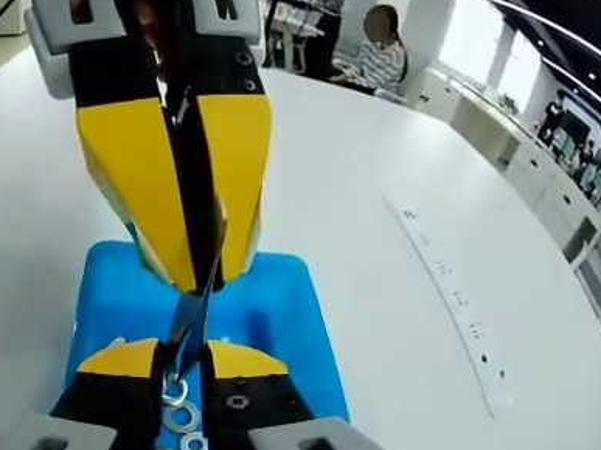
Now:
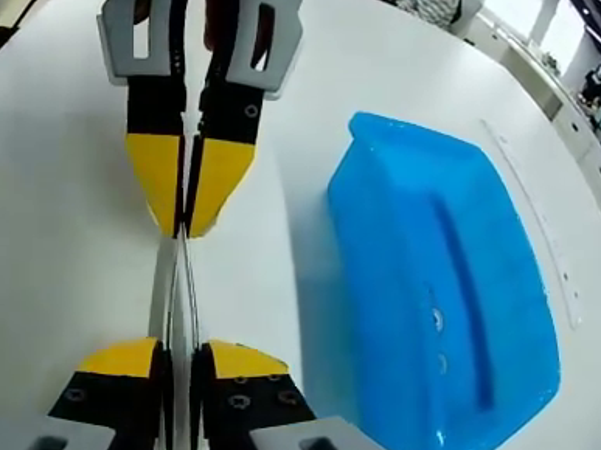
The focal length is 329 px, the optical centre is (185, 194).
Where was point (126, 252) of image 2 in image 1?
out of view
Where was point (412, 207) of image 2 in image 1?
[211, 321]
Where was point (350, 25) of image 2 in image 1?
hidden
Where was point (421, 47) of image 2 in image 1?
[328, 122]
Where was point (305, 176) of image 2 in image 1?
hidden
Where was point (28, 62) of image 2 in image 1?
out of view
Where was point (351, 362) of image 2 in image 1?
out of view
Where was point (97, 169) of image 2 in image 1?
out of view
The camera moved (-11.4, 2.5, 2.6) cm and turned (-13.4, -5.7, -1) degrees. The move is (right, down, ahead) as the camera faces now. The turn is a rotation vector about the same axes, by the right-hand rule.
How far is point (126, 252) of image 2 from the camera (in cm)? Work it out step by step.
Same point in image 1: out of view, so can't triangulate
Depth ≈ 14.8 cm
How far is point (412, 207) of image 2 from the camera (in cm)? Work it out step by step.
Same point in image 1: (211, 321)
Lens distortion: too large to triangulate
Depth ≈ 17.9 cm
